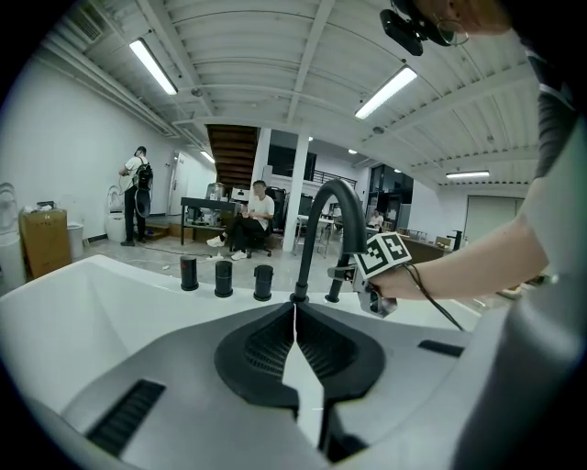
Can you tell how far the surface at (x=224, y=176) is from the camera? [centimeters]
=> About 420.2 centimeters.
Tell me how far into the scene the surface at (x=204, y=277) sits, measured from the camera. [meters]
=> About 1.389 meters.
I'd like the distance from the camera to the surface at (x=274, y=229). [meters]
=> About 3.251 meters.
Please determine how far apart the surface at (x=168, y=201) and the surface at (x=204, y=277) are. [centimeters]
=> About 370.2 centimeters.
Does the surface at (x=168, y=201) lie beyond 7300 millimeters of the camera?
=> No.
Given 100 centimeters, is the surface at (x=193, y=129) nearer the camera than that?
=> No.
